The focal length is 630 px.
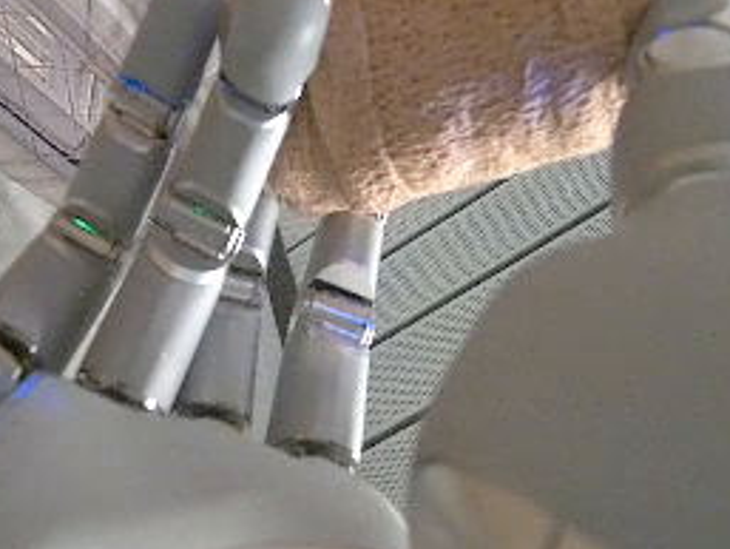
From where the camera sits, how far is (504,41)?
4.56 inches

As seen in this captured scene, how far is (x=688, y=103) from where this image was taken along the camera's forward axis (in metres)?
0.089

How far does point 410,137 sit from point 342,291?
0.114 feet

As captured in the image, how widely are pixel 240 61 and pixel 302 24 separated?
11 mm

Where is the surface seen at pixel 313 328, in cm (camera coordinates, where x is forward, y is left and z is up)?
(13.5, 1.2, -1.1)

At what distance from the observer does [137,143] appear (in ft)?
0.338

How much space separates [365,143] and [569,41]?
0.122 ft

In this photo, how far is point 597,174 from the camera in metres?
1.421

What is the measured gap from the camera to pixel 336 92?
119 millimetres

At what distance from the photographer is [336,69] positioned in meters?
0.118

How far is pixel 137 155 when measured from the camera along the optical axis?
0.103 meters

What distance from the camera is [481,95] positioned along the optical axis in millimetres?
118

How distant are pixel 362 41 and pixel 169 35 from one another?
0.035m

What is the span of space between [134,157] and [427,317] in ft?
4.342

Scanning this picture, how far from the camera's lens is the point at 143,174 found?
0.103m

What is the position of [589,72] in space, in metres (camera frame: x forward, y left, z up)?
(0.116, -0.037, 0.032)

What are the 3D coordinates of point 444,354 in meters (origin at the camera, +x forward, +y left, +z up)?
(1.346, -0.151, -0.151)
